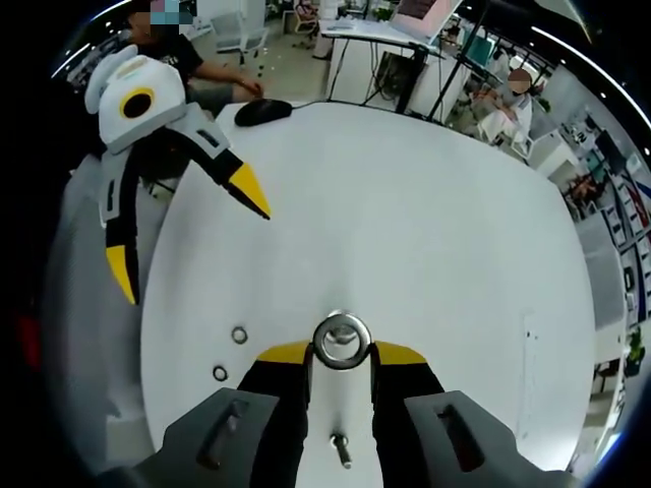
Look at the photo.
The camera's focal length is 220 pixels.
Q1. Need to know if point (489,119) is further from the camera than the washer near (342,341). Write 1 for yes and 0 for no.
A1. 1

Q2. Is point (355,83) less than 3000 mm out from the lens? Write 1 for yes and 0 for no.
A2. 1

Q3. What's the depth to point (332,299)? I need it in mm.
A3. 230 mm

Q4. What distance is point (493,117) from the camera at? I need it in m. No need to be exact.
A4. 1.14 m

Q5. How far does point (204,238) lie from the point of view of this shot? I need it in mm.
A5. 238 mm

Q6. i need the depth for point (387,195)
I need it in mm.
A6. 297 mm

